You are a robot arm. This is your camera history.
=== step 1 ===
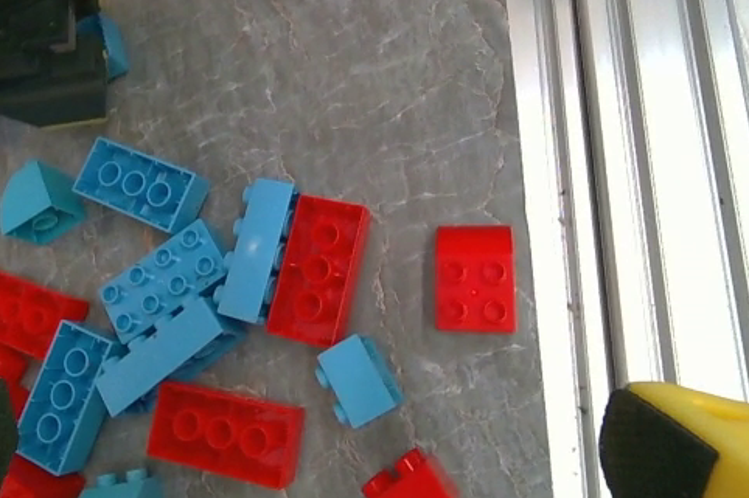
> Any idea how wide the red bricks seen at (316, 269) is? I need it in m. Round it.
The breadth of the red bricks seen at (316, 269) is about 0.03m.
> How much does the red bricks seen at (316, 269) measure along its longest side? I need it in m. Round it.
The longest visible dimension of the red bricks seen at (316, 269) is 0.06m.
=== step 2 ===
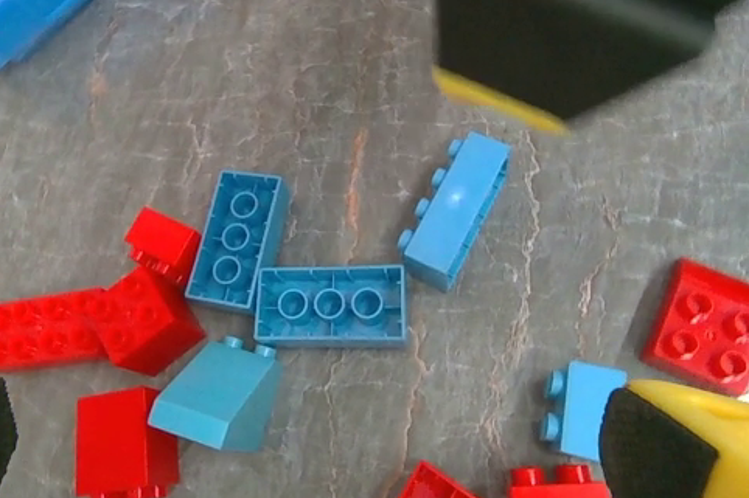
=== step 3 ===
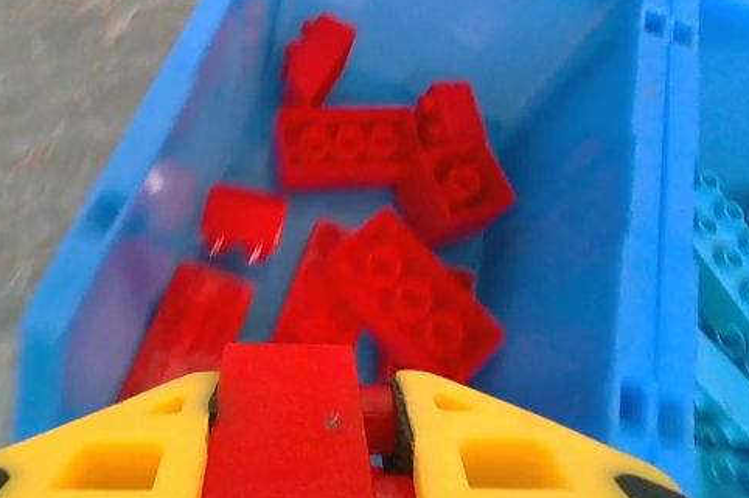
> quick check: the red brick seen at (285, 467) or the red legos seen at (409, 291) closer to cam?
Comparing the red brick seen at (285, 467) and the red legos seen at (409, 291), the smaller distance from the camera belongs to the red brick.
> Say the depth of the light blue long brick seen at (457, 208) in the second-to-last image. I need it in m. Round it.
The light blue long brick seen at (457, 208) in the second-to-last image appears at a camera distance of 0.25m.
